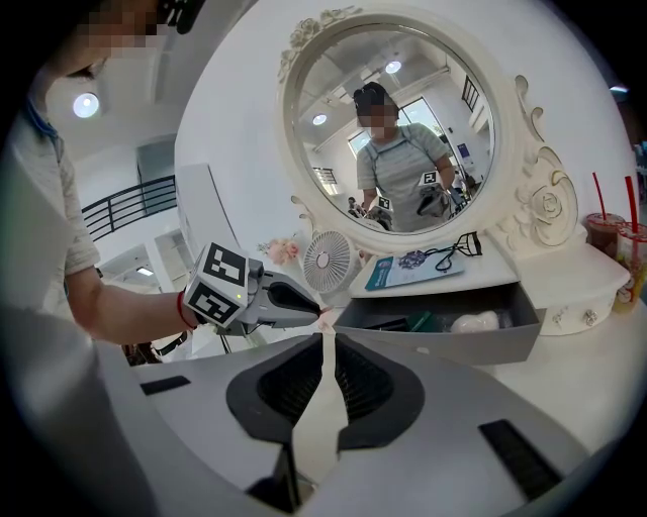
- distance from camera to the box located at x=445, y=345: 4.7 in.
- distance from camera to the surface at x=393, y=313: 9.8 in.
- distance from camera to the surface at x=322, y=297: 15.9 in.
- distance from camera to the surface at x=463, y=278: 6.0 in.
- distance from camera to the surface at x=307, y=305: 10.1 in.
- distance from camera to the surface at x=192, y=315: 6.8 in.
